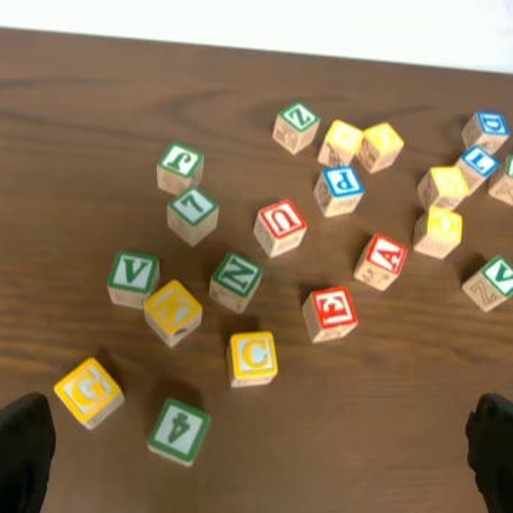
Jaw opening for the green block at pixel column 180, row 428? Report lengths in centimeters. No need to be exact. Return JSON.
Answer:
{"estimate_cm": 3}
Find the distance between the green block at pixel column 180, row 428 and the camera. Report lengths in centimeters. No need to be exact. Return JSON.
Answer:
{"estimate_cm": 29}
